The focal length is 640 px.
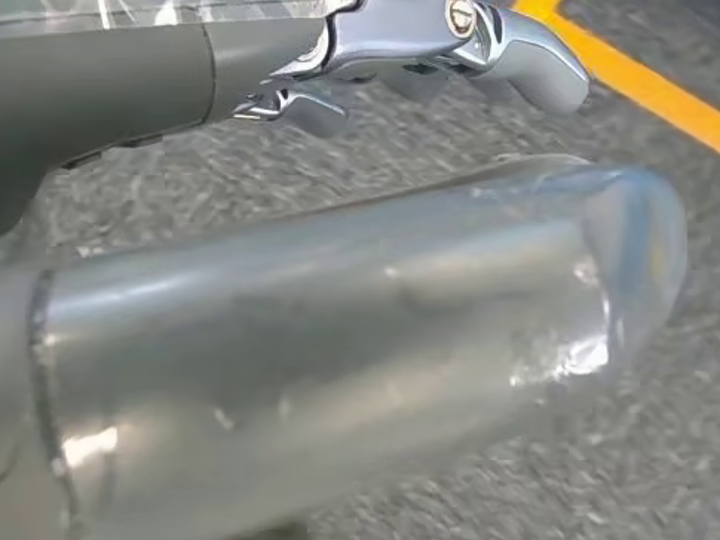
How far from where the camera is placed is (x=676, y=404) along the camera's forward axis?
24.6 cm

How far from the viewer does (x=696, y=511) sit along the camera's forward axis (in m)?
0.239

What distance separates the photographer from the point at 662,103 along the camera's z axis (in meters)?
0.263

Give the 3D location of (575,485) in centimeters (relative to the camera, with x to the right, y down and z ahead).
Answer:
(8.4, 8.4, 24.6)

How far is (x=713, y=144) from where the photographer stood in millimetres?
257

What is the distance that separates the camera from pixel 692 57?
0.859 ft

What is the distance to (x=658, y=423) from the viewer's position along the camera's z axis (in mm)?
245

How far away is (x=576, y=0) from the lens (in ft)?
0.894

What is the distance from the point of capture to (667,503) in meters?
0.240

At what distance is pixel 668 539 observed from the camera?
0.782ft

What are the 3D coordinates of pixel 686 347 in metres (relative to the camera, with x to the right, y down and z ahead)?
(0.132, 0.032, 0.248)

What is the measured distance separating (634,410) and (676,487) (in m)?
0.033

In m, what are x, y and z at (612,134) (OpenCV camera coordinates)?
(0.109, -0.058, 0.264)
